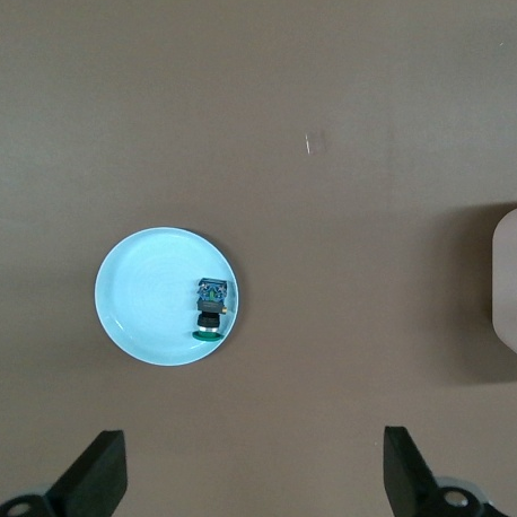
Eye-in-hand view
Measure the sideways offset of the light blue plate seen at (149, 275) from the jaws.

Left 0.169 m.

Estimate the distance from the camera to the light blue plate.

0.577 m.

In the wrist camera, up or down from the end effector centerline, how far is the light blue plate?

Up 0.018 m.

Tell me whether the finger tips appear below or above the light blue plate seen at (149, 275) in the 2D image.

Below.

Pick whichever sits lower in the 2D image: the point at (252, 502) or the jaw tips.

The point at (252, 502).

